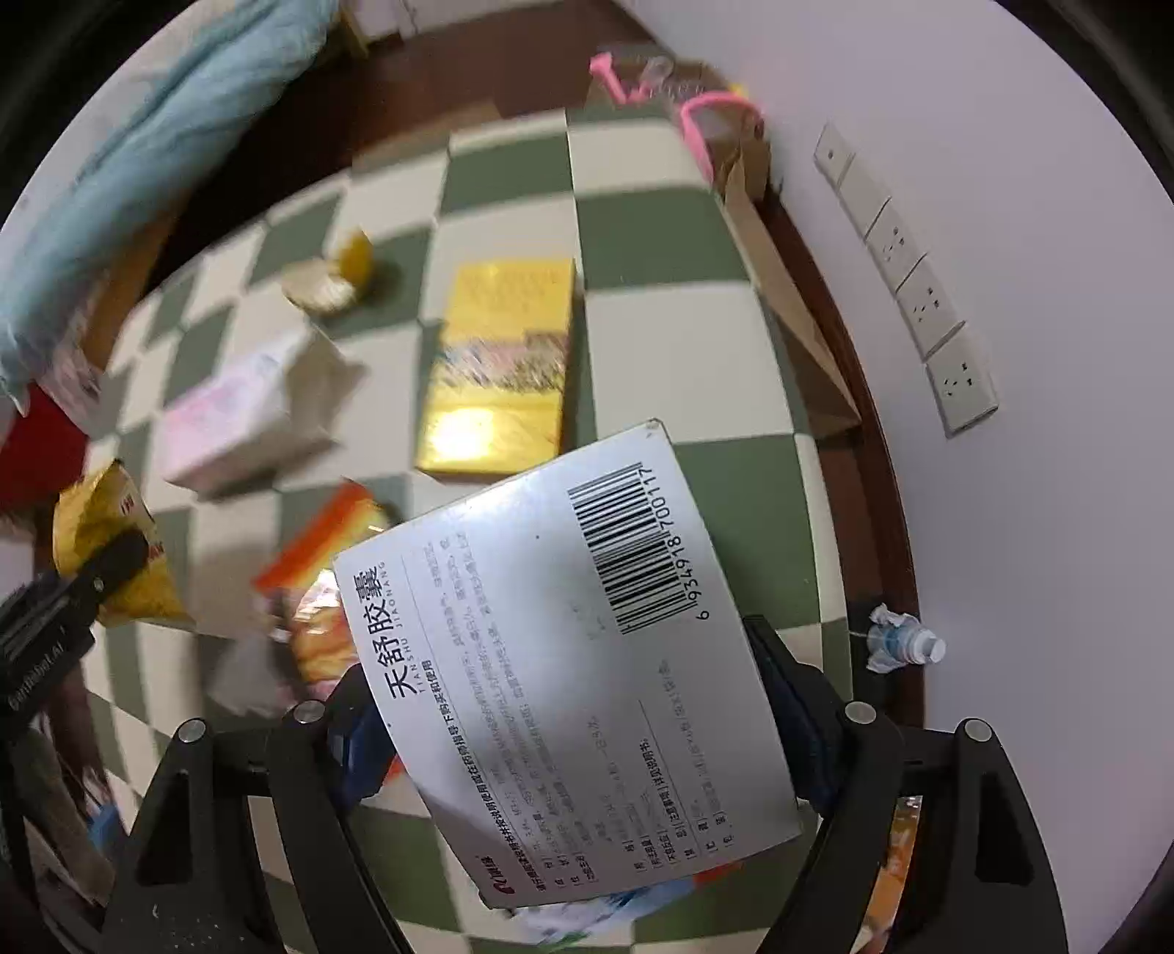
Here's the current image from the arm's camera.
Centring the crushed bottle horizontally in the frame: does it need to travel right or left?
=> Left.
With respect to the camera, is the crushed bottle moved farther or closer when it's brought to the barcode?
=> Closer.
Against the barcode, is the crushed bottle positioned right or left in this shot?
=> Right.
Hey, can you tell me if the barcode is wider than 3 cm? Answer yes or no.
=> No.
